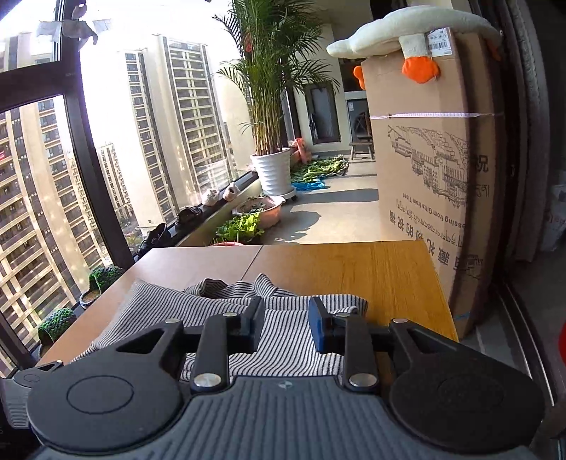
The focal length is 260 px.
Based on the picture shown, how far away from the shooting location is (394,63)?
54.5 cm

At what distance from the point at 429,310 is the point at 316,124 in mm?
3883

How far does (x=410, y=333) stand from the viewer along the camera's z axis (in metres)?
0.079

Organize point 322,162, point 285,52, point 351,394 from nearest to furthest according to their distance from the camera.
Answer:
point 351,394
point 285,52
point 322,162

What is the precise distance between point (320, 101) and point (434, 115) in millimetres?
3484

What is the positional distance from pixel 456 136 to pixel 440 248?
301 millimetres

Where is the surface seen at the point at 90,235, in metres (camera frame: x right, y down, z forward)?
(-0.875, -0.025, 0.955)

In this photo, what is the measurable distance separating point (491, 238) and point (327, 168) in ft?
8.202

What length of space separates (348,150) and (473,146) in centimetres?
339.8

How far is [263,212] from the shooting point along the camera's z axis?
5.501ft

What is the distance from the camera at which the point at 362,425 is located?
0.134 feet

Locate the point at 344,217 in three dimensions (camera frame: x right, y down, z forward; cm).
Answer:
(39.3, -16.0, 173.3)

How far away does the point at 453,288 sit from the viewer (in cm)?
61.3

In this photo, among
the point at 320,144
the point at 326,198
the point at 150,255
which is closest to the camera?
the point at 150,255

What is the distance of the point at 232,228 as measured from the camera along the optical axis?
152.2cm

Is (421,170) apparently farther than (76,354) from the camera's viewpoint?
Yes

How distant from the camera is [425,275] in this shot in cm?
29.7

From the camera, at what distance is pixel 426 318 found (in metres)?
0.236

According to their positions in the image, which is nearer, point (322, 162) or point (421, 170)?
point (421, 170)

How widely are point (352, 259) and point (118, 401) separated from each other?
347mm

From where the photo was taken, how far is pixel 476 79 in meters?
0.370

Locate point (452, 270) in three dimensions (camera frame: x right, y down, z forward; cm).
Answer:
(43.8, 7.7, 59.2)

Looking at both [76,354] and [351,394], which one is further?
[76,354]
